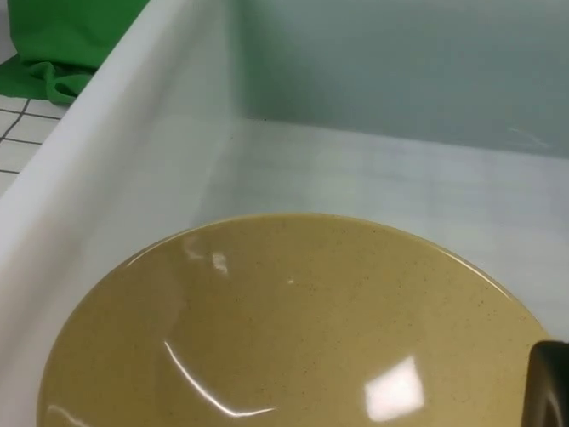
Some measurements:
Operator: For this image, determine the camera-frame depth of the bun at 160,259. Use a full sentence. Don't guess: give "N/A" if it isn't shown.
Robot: N/A
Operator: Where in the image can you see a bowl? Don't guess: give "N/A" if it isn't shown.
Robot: 284,363
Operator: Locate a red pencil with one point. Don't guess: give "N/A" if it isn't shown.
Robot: N/A
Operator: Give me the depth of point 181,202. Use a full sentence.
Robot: The z-distance from the camera to point 181,202 is 20.4 inches.
